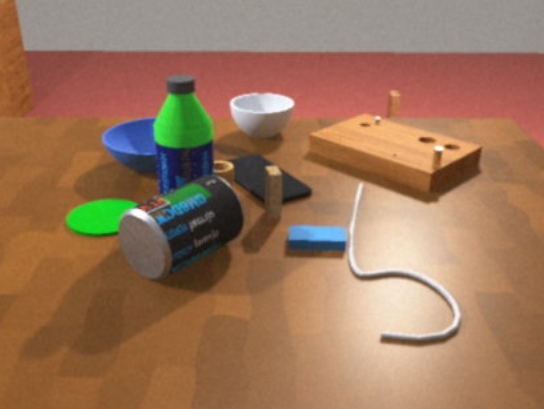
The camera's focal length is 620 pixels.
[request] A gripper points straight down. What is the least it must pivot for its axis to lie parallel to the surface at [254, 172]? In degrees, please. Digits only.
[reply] 90
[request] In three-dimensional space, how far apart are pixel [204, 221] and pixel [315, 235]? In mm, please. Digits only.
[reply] 130
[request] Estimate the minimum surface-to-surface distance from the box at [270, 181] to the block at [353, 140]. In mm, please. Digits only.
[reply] 170
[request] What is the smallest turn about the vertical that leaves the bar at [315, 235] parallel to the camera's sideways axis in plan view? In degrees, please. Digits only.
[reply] 3
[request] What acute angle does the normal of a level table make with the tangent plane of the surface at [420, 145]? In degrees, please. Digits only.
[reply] 84
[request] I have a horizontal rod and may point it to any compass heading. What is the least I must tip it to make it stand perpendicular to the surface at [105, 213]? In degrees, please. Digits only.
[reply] 90
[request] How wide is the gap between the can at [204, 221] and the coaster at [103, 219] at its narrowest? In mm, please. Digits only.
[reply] 59
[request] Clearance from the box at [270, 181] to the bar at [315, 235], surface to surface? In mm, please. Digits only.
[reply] 38
